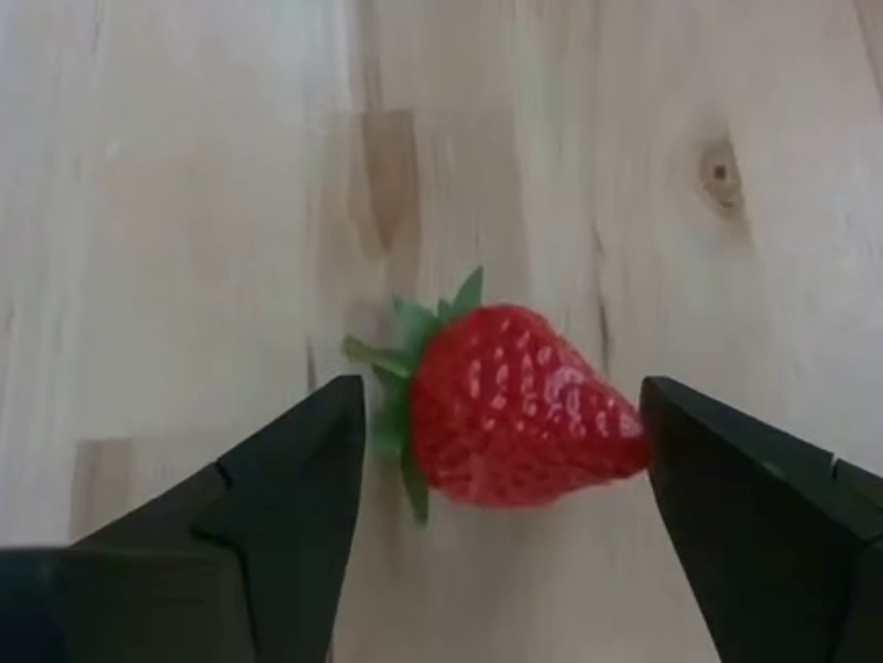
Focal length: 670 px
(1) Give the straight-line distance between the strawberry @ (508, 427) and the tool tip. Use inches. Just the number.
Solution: 0.2
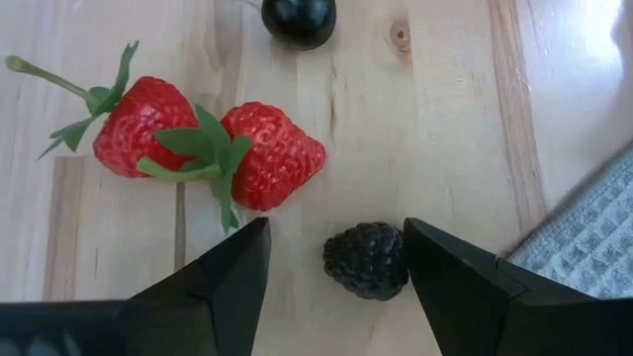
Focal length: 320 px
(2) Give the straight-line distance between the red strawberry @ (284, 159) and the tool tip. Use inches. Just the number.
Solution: 1.4
